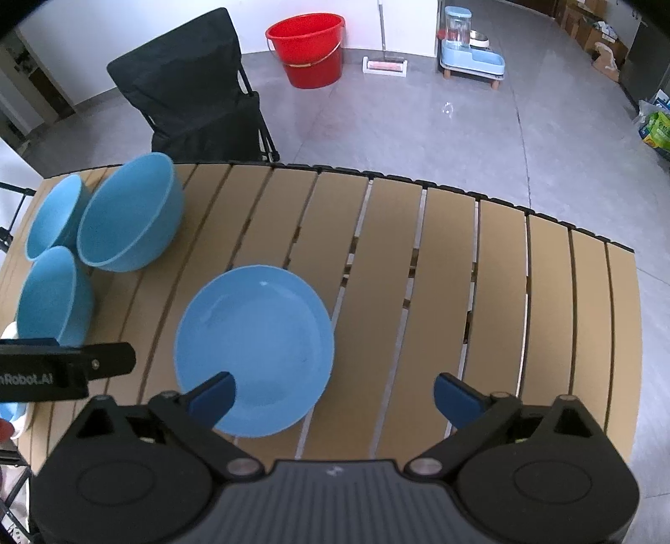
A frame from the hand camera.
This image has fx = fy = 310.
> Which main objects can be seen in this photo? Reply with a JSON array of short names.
["slatted table", "blue plate", "blue bowls", "black folding chair", "red bucket", "mop", "cardboard boxes", "robot gripper"]
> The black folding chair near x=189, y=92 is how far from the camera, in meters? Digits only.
0.622
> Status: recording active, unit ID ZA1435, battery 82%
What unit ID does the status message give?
The unit ID is ZA1435.
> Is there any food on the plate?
No, it's empty.
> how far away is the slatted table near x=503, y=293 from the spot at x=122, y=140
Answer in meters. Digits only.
1.866
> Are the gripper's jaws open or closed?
The gripper is open.
